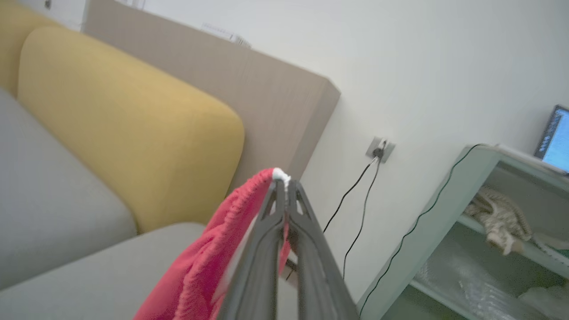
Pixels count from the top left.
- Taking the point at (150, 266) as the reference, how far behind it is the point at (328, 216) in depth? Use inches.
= 23
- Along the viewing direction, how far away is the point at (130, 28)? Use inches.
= 37
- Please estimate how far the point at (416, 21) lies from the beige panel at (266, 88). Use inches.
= 25
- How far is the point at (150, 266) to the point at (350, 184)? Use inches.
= 31
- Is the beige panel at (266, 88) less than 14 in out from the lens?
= Nope.
